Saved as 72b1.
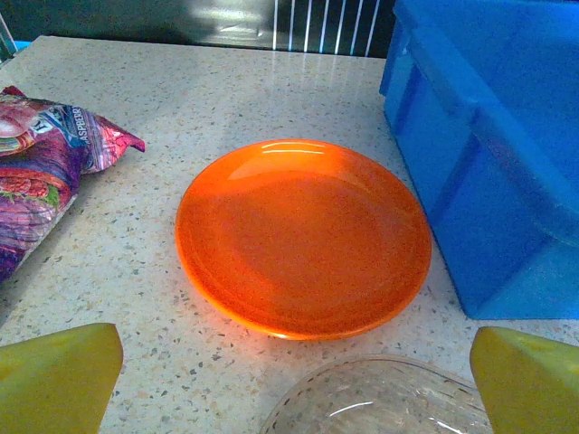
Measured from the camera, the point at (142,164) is 259 millimetres away.
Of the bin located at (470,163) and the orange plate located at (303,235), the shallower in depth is the bin.
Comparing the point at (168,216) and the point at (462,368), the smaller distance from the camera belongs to the point at (462,368).
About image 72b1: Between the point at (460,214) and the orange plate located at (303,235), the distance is 91 millimetres.
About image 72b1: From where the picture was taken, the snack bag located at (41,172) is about 195 millimetres away.
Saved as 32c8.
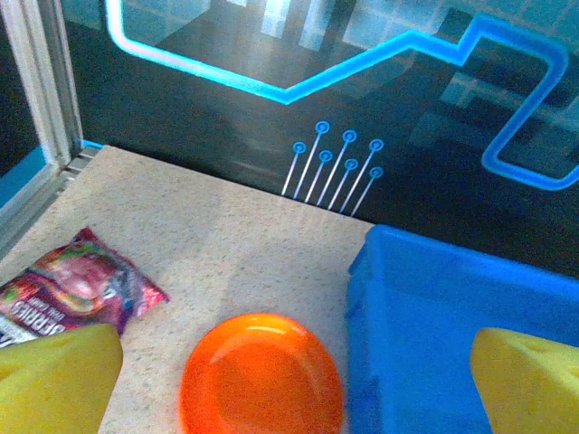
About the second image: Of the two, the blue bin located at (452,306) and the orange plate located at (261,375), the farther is the blue bin.
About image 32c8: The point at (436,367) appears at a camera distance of 393 millimetres.
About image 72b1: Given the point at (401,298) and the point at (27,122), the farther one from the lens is the point at (27,122).
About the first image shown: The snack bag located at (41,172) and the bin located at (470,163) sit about 233 millimetres from each other.
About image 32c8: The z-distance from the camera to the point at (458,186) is 479 millimetres.
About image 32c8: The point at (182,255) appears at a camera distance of 408 millimetres.
